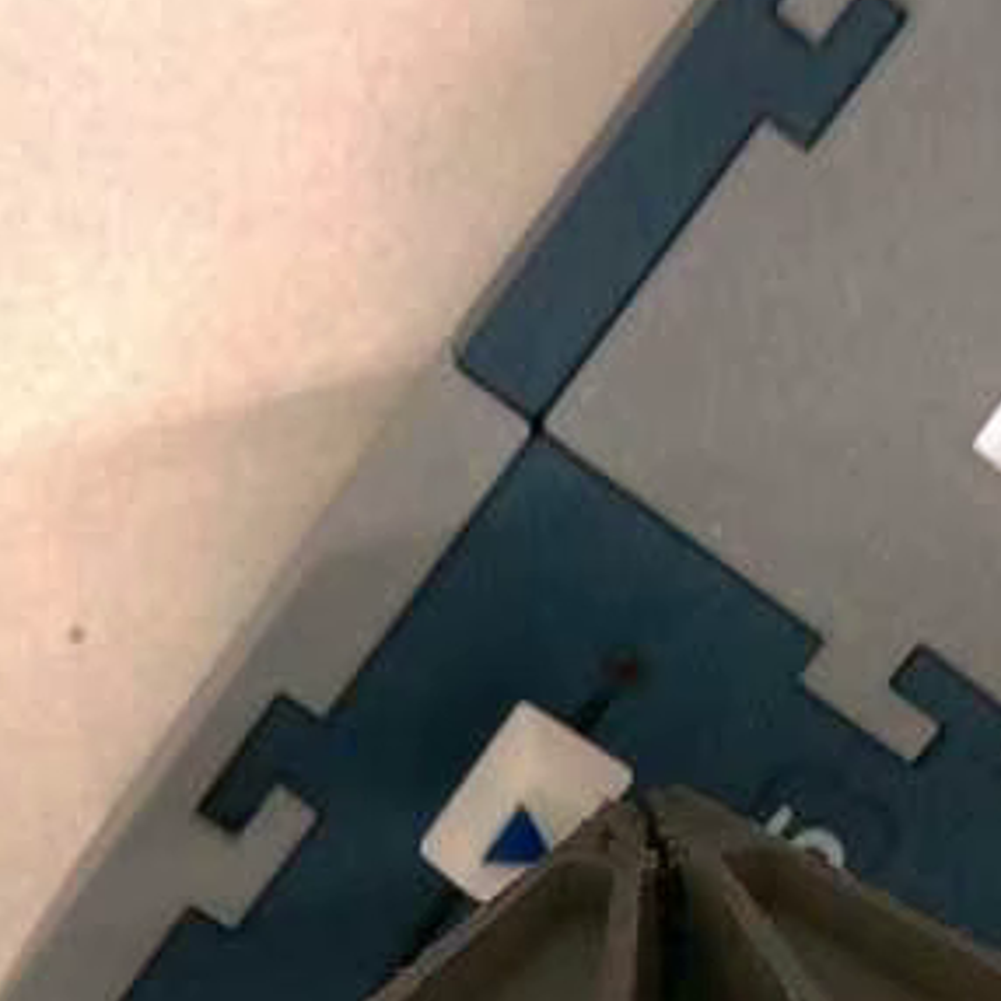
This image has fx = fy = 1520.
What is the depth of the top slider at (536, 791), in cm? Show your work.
True size ≈ 2.0 cm
Edge pixels: (463, 890), (578, 736)
Size in the image = √((578 - 463)² + (890 - 736)²) = 192 px
Depth = focal length × true size / size in the image = 1520 × 2.0 / 192 = 15.8 cm
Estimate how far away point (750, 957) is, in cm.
10.0
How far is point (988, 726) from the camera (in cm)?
16.2
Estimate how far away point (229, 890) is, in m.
0.160
